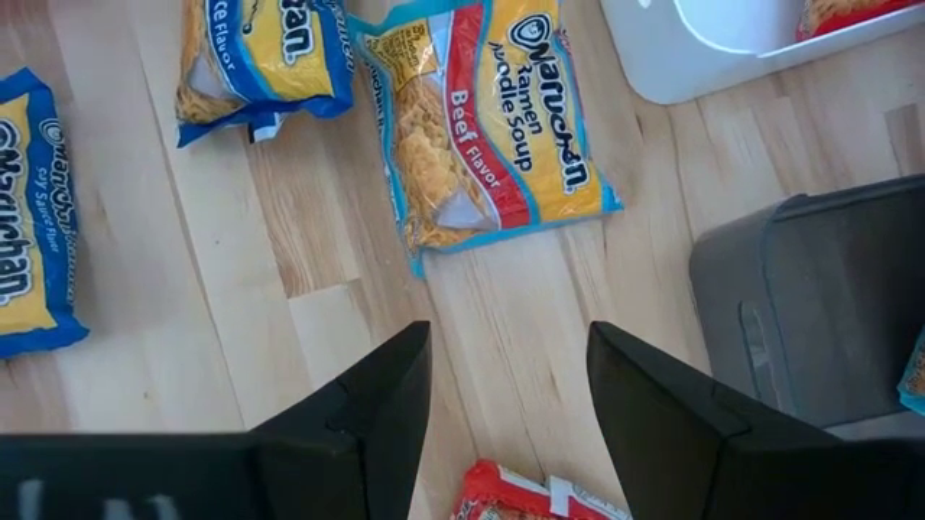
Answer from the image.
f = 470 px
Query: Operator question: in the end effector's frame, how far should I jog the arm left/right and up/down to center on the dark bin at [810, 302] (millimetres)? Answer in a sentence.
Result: To center the dark bin at [810, 302] on the tool axis, the gripper moves 176 mm to the right and 55 mm down.
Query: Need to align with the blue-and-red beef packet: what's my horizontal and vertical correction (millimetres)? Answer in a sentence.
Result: I'd say 4 mm to the left and 39 mm up.
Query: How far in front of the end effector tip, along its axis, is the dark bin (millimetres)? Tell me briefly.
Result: Still 136 mm.
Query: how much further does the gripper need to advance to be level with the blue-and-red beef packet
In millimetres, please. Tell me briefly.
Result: Around 140 mm forward.
